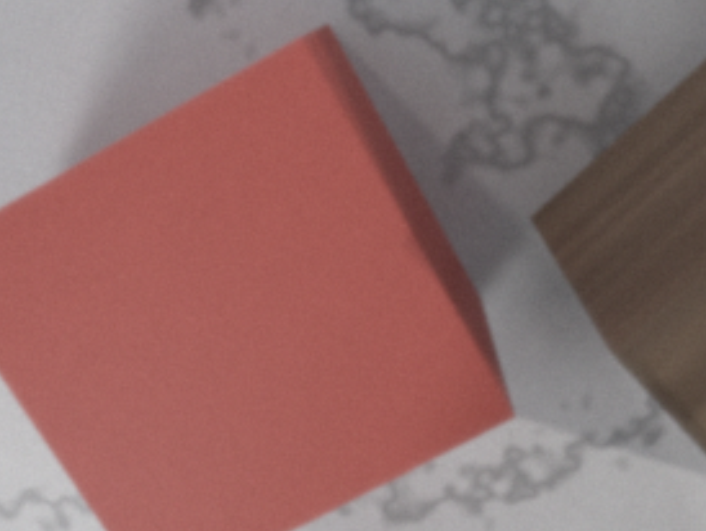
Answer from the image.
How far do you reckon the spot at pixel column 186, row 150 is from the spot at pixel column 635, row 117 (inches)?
1.9 inches
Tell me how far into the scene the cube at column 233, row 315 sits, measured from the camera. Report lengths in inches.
2.9 inches
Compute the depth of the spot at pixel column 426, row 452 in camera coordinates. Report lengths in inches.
3.0 inches
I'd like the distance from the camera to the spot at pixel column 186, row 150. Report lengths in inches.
2.8 inches
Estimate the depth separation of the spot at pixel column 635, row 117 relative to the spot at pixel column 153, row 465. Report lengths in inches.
0.9 inches
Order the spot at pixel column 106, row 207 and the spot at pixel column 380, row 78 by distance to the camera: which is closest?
The spot at pixel column 106, row 207
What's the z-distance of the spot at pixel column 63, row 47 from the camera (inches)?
3.9 inches
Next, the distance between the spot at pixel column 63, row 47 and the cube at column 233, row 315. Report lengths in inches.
1.6 inches
